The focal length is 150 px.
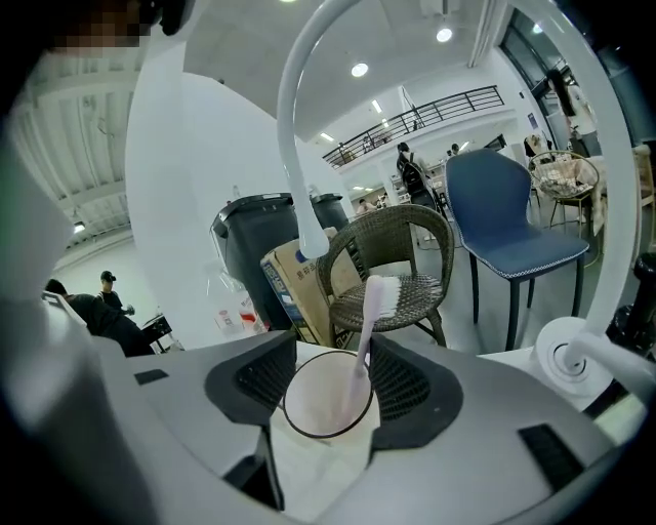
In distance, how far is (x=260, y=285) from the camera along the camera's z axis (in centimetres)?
81.5

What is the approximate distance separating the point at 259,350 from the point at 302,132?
5.792m

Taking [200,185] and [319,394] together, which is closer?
[319,394]

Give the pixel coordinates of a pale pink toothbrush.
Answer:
[365,331]

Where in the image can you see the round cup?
(311, 408)

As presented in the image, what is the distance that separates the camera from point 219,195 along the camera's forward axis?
3.736ft

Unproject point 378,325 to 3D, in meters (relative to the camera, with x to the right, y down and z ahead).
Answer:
(0.129, 0.177, 0.384)

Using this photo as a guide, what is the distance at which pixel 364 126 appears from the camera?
14.315ft

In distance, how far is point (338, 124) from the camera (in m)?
4.078

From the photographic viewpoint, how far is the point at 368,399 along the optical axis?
9.5 centimetres

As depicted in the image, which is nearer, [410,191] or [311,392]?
[311,392]

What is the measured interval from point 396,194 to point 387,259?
4.941 m

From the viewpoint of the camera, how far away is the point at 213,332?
3.270ft

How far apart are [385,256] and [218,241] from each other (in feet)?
3.286

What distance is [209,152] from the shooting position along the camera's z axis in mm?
1100

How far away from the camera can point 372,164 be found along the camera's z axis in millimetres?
4680

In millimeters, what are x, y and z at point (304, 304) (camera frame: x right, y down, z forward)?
(-124, 221, 741)

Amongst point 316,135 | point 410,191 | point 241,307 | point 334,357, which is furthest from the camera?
point 316,135

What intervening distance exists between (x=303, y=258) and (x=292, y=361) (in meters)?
0.746
